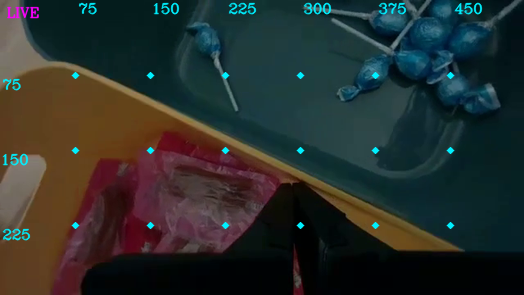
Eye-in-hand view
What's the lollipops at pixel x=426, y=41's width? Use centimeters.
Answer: ~2.7 cm
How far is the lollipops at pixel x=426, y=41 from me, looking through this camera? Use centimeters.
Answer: ~19.5 cm
